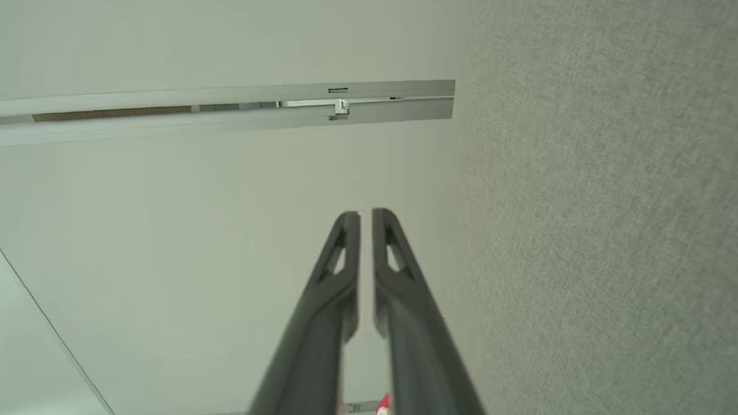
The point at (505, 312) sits 11.8 inches from the camera.
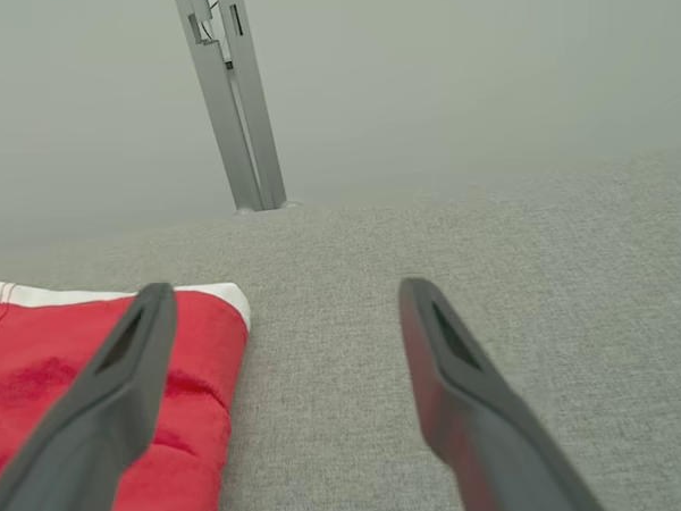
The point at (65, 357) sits 9.6 inches from the camera.
